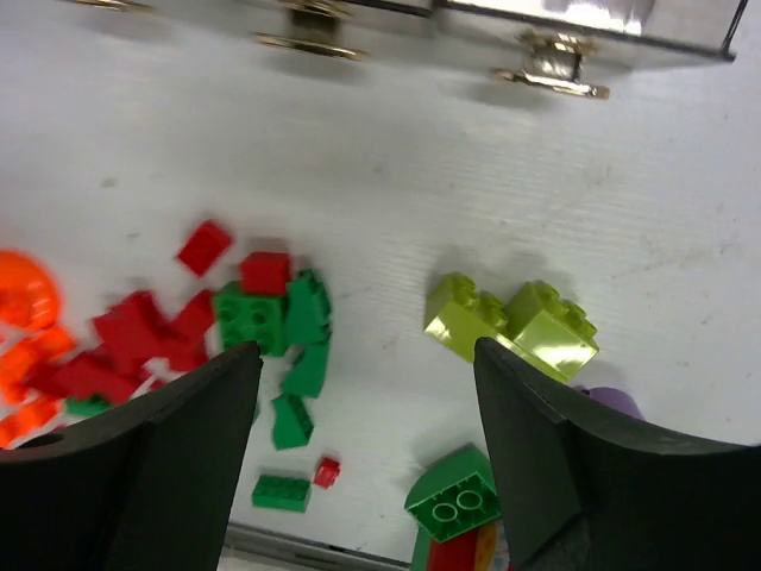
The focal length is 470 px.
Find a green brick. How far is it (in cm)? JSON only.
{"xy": [453, 500], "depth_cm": 24.9}
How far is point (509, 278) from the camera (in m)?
0.218
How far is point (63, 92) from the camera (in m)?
0.207
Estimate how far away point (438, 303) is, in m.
0.206
